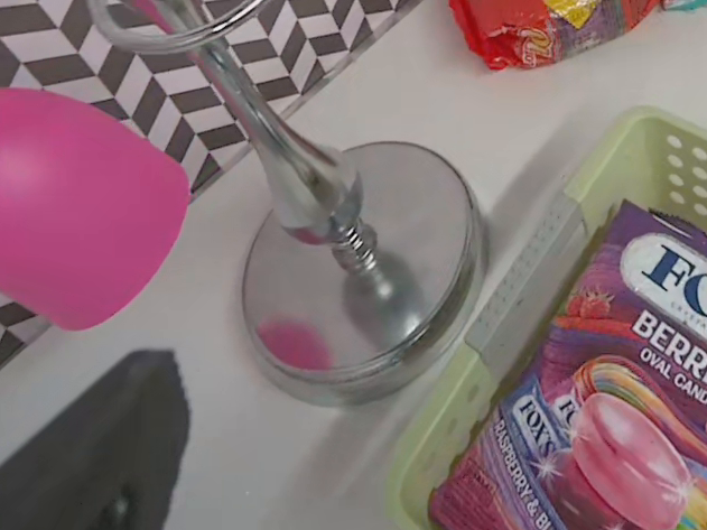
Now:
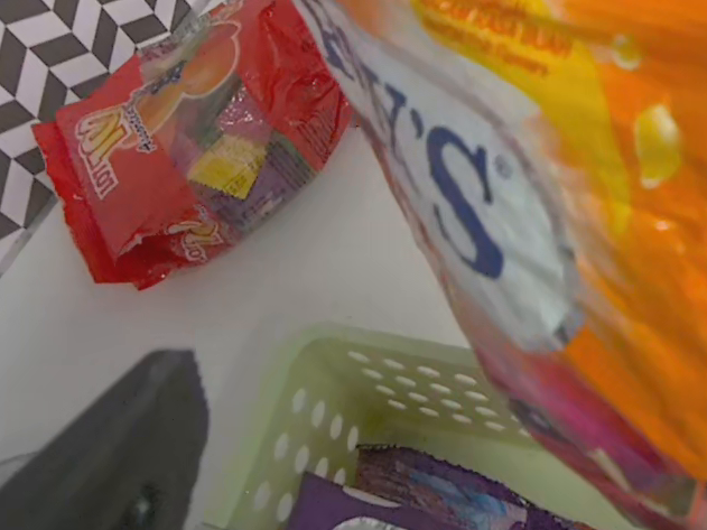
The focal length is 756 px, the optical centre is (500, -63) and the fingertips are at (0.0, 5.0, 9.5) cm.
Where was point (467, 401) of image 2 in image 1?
out of view
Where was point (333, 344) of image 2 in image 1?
[658, 124]
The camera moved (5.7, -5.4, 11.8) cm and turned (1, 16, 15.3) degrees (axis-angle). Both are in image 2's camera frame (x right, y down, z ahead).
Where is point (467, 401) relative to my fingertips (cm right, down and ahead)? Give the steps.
Match in image 1: out of view, so can't triangulate
Depth ≈ 28.4 cm
Right of the camera ≈ -1.4 cm
Down from the camera ≈ 16.3 cm
Offset = (right, down, depth) − fingertips = (-1.4, 16.3, 28.4) − (0.0, 5.0, 9.5) = (-1.4, 11.3, 18.9) cm
If I closed now, would that point be between the fingertips? no
